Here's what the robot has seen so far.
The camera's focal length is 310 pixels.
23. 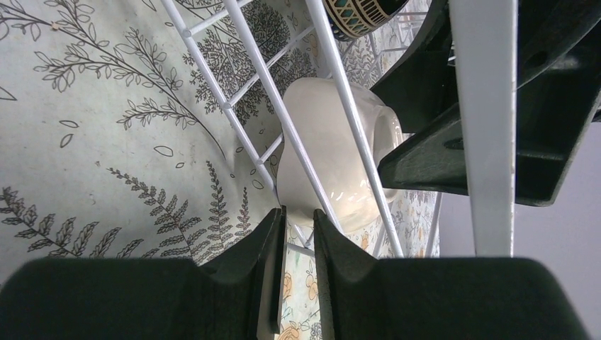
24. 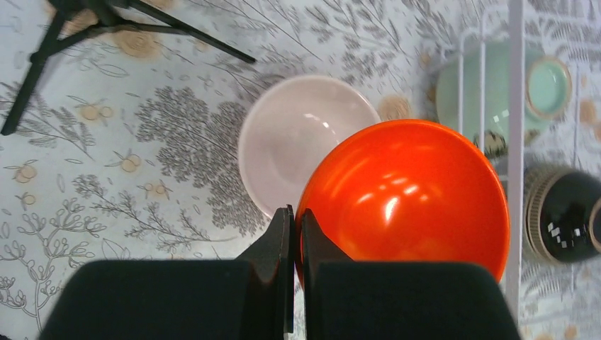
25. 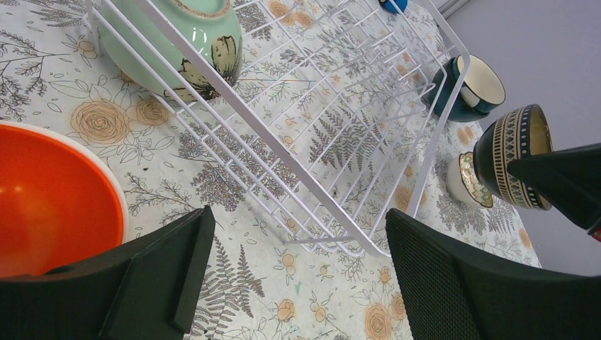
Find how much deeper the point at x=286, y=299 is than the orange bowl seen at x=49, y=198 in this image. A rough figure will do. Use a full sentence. How much farther the point at x=286, y=299 is than the orange bowl seen at x=49, y=198 from the camera: 10 cm.
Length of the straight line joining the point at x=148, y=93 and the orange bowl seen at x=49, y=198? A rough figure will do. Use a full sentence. The straight-line distance between the point at x=148, y=93 and the orange bowl seen at x=49, y=198 is 13 cm.
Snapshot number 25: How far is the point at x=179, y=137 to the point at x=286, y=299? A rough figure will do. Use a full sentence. The Euclidean distance from the point at x=179, y=137 to the point at x=286, y=299 measures 18 cm.
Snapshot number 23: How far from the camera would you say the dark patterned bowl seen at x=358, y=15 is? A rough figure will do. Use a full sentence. Relative to the camera, the dark patterned bowl seen at x=358, y=15 sits at a depth of 18 cm.
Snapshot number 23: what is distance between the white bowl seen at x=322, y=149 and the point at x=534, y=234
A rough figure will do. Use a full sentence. Measured in 3D, the distance from the white bowl seen at x=322, y=149 to the point at x=534, y=234 is 73 cm.
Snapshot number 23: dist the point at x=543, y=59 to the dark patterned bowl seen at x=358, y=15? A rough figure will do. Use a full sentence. Measured in 3D, the distance from the point at x=543, y=59 to the dark patterned bowl seen at x=358, y=15 is 10 cm.
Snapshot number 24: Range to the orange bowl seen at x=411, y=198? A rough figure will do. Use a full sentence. The camera is separated from the orange bowl seen at x=411, y=198 by 17 cm.
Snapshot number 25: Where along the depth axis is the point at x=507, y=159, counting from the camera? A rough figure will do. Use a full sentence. The z-distance from the camera to the point at x=507, y=159 is 30 cm.
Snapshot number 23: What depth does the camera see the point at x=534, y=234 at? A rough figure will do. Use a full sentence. Measured from the camera, the point at x=534, y=234 is 65 cm away.
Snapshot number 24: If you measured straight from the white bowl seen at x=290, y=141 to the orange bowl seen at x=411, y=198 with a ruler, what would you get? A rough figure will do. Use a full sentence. The distance from the white bowl seen at x=290, y=141 to the orange bowl seen at x=411, y=198 is 14 cm.
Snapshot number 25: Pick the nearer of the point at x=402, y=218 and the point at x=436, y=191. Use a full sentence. Looking at the point at x=402, y=218 and the point at x=436, y=191, what sits nearer the lens is the point at x=402, y=218.
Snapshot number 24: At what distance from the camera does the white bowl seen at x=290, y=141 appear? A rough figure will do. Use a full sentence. Seen from the camera, the white bowl seen at x=290, y=141 lies at a depth of 28 cm.
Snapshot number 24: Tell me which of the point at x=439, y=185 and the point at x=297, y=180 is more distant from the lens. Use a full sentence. Given the point at x=439, y=185 and the point at x=297, y=180, the farther one from the lens is the point at x=297, y=180.
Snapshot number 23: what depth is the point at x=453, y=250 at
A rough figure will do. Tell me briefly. The point at x=453, y=250 sits 74 cm from the camera.
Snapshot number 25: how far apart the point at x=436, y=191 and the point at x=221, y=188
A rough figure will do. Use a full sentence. The point at x=221, y=188 lies at a distance from the point at x=436, y=191 of about 35 cm.
